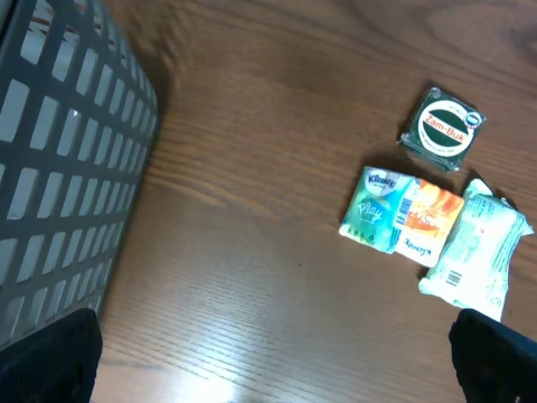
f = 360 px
**If the mint wipes pack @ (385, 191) were knocked straight sideways toward the closer of the photo's left and right edges, which edge would it head for, left or right?**
right

**If you ran np.fliplr on the photo, which side would the snack bag @ (437, 205) appear on, left or right?**
left

